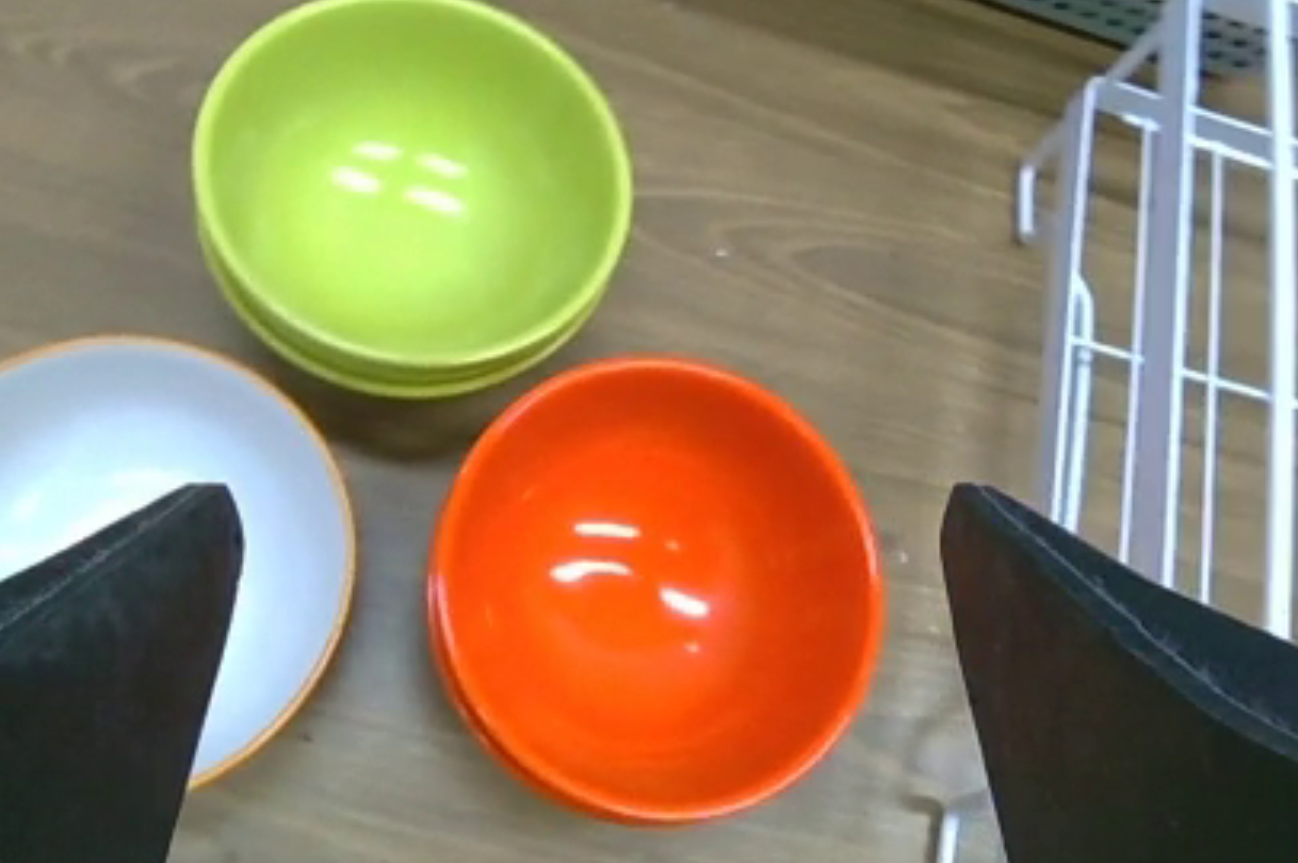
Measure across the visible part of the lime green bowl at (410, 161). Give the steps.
True span ≈ 10.9 cm
Edge pixels: (197, 192), (628, 173)
Apparent span = √((628 - 197)² + (192 - 173)²) = 431 px
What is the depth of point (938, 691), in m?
0.376
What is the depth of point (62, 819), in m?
0.105
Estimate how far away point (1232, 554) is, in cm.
41.4
